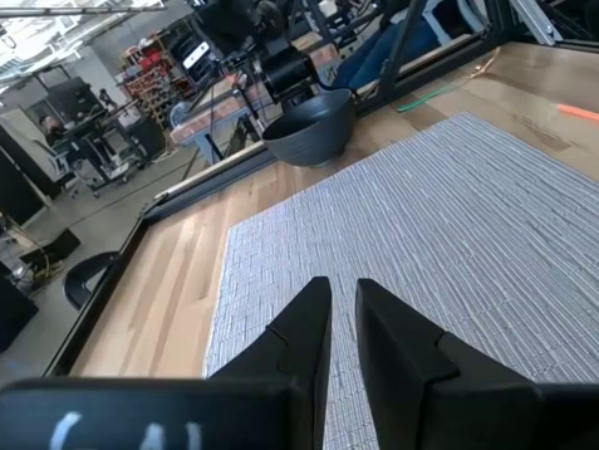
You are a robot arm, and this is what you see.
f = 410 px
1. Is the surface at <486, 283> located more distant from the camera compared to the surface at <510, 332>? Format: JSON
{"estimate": true}
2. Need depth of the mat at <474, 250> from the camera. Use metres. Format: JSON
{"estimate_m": 0.320}
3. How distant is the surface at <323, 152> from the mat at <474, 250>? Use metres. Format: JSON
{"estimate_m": 0.316}
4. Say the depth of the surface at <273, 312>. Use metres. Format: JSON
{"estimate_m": 0.385}
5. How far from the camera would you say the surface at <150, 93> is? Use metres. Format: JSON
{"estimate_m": 4.586}
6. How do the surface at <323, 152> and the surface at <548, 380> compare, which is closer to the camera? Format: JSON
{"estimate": "surface at <548, 380>"}
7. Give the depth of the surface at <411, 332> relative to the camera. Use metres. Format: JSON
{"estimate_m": 0.073}
